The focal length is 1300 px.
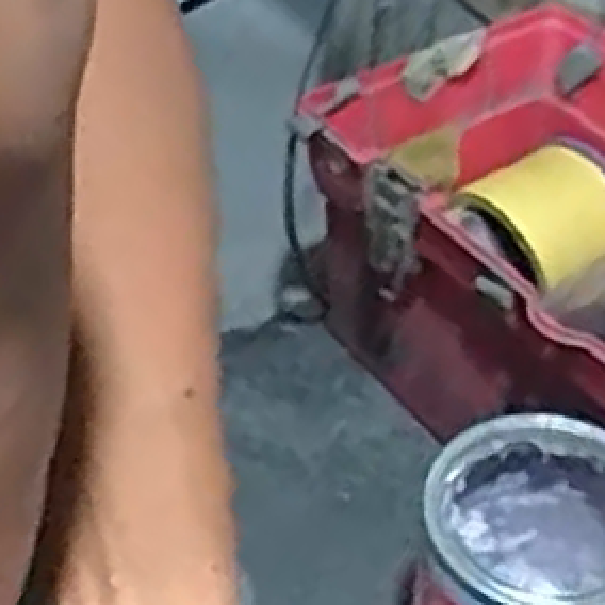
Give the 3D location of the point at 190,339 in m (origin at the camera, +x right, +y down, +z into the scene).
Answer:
(-0.032, 0.011, 0.382)

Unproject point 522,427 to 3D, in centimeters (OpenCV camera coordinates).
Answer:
(10.0, 5.6, 58.6)

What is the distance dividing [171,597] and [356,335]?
1.362 ft

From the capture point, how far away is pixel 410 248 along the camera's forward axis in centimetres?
66.8

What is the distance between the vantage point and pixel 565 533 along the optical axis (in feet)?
2.056

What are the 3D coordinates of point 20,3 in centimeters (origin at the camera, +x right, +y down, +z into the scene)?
(-4.7, -5.0, 22.0)

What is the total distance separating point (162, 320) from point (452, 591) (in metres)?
0.210

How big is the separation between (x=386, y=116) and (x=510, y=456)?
240mm

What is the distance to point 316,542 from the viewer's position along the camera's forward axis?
711mm

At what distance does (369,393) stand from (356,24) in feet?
0.794

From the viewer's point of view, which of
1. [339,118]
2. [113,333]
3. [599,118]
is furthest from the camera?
[599,118]

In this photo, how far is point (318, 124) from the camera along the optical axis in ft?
2.274

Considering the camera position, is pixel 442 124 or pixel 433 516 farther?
pixel 442 124

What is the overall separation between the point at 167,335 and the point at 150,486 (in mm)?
42

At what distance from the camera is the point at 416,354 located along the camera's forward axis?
28.59 inches

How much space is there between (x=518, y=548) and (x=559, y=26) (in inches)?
13.17

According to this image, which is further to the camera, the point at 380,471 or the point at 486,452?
the point at 380,471

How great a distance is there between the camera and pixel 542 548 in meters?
0.637

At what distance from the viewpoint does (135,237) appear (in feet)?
1.264

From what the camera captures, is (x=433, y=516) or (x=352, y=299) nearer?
(x=433, y=516)

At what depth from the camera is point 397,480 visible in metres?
0.722

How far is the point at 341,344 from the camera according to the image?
0.803 metres

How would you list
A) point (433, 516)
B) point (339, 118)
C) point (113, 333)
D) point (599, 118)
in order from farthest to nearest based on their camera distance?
point (599, 118) → point (339, 118) → point (433, 516) → point (113, 333)
